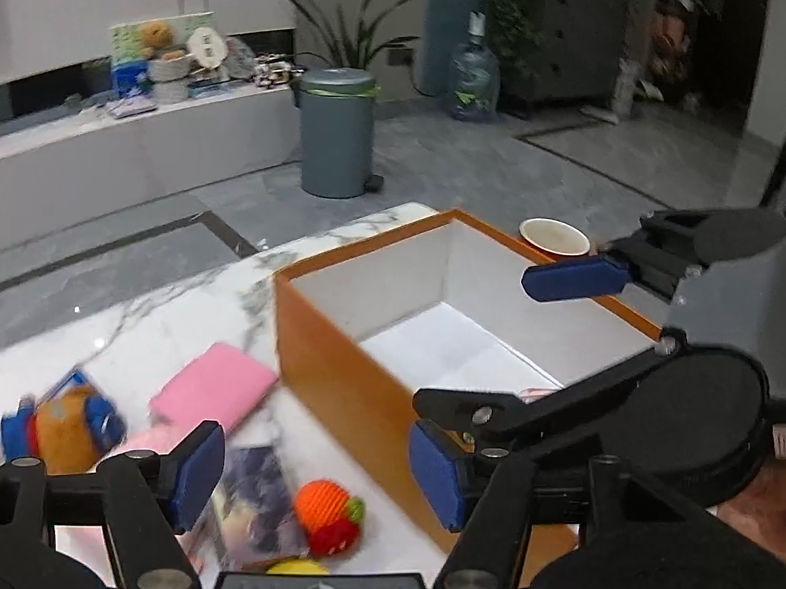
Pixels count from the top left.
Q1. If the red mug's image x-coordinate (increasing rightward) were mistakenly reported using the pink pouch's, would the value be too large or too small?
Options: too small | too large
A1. too small

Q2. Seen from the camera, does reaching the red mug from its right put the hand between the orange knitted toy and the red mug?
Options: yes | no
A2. no

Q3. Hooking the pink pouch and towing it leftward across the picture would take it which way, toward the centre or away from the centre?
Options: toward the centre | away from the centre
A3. away from the centre

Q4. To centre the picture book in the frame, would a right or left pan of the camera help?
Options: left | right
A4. left

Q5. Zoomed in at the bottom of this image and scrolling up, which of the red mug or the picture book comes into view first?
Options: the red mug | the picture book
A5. the picture book

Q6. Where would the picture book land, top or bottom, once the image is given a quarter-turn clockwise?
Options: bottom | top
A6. top

